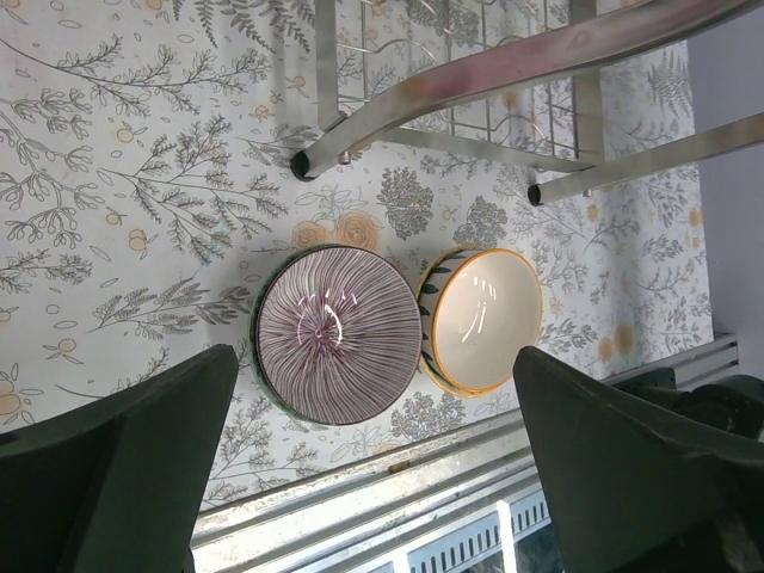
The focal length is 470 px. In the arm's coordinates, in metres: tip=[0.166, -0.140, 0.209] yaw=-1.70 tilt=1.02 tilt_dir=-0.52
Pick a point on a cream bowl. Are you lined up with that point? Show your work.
Cream bowl: at (481, 301)
Where the gripper would land, going straight down: (247, 333)
Offset right in the picture ≈ 0.200 m
Offset up in the picture ≈ 0.021 m
Picture right, in the arm's axes = (cos(yaw), sin(yaw)) = (cos(-1.70), sin(-1.70)) = (-0.129, -0.992)
Picture up, in the arm's axes = (-sin(yaw), cos(yaw)) = (0.992, -0.129)
Move = offset right × picture right + offset up × picture up = 0.200 × (-0.129, -0.992) + 0.021 × (0.992, -0.129) = (-0.005, -0.201) m
Goal = tip + move = (0.166, -0.140) + (-0.005, -0.201) = (0.161, -0.341) m
Length of the move = √((-0.005)² + (-0.201)²) = 0.201 m
Lined up (within 0.02 m)? 0.201 ≥ 0.02, so no
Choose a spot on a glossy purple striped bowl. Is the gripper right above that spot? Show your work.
Glossy purple striped bowl: at (336, 334)
Where the gripper would land, going straight down: (247, 333)
Offset right in the picture ≈ 0.074 m
Offset up in the picture ≈ -0.004 m
Picture right, in the arm's axes = (cos(yaw), sin(yaw)) = (cos(-1.70), sin(-1.70)) = (-0.129, -0.992)
Picture up, in the arm's axes = (-sin(yaw), cos(yaw)) = (0.992, -0.129)
Move = offset right × picture right + offset up × picture up = 0.074 × (-0.129, -0.992) + (-0.004) × (0.992, -0.129) = (-0.014, -0.073) m
Goal = tip + move = (0.166, -0.140) + (-0.014, -0.073) = (0.152, -0.213) m
Length of the move = √((-0.014)² + (-0.073)²) = 0.074 m
Lined up (within 0.02 m)? 0.074 ≥ 0.02, so no
